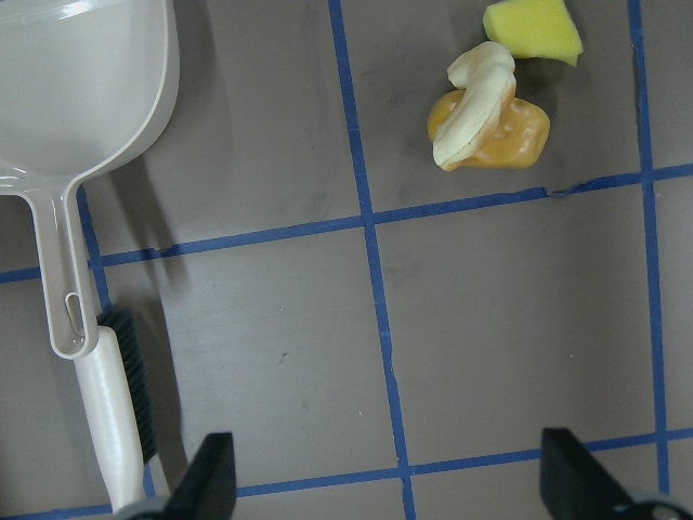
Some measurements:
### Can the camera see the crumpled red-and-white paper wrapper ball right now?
No.

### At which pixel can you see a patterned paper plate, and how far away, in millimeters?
The camera can't see the patterned paper plate from here.

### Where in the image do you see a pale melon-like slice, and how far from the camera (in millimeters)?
column 478, row 92, 337 mm

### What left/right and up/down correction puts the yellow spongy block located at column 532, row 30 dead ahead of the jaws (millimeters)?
123 mm to the right; 207 mm up.

